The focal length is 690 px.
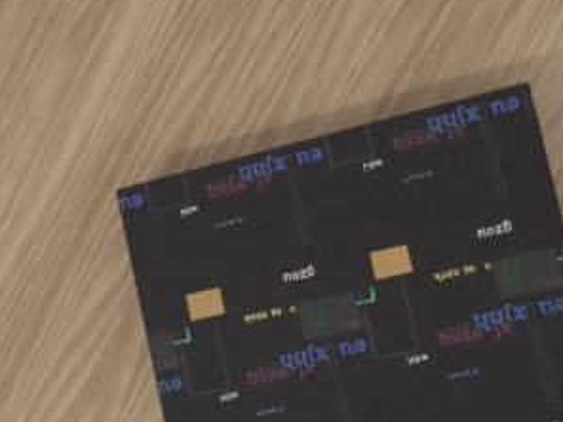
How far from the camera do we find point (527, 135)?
9.20 inches

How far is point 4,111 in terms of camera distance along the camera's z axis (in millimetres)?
296

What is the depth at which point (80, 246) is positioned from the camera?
0.284 meters

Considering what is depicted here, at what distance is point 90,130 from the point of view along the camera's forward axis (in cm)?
28.7

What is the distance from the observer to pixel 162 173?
0.278m

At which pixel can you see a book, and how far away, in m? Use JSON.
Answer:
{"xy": [407, 392], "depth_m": 0.237}

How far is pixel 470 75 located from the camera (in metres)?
0.253
